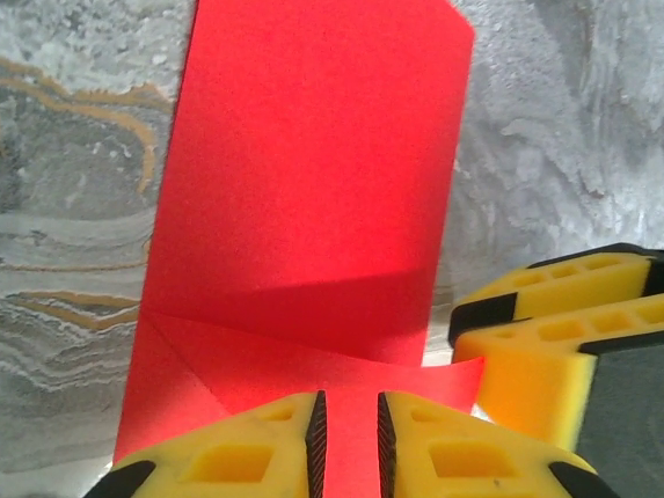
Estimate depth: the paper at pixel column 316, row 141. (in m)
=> 0.119 m.
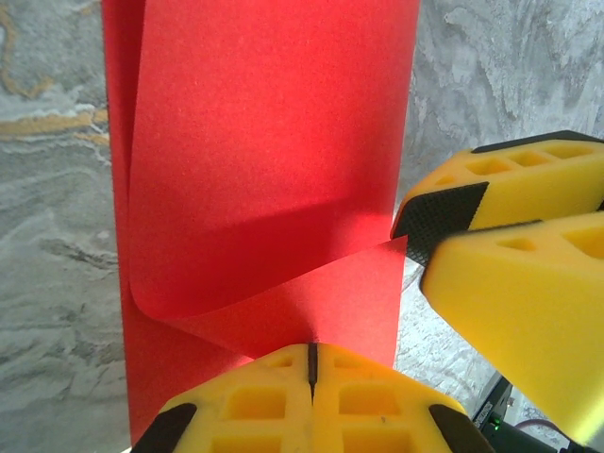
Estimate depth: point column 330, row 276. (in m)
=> 0.101 m.
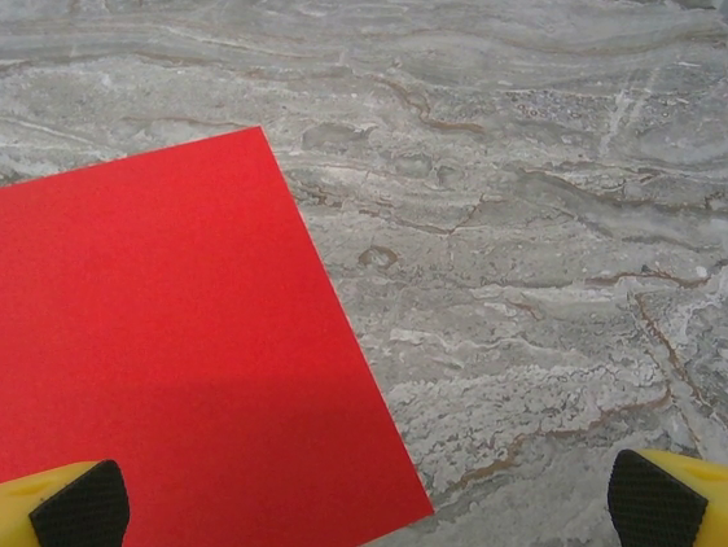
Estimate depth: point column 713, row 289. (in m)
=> 0.188 m.
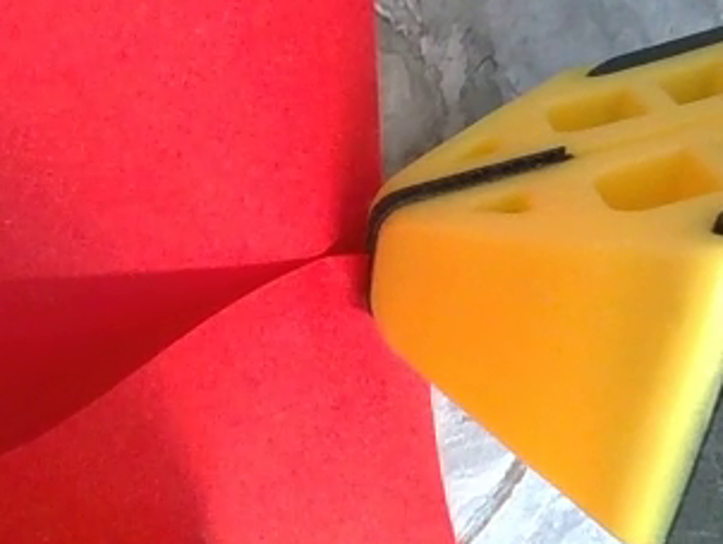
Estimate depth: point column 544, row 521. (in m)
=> 0.173 m.
